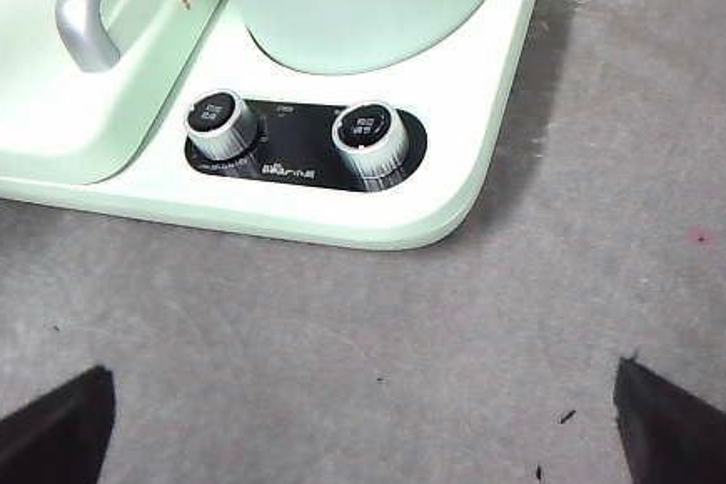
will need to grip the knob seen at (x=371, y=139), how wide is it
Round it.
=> 0.03 m
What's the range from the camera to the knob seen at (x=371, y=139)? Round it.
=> 0.35 m
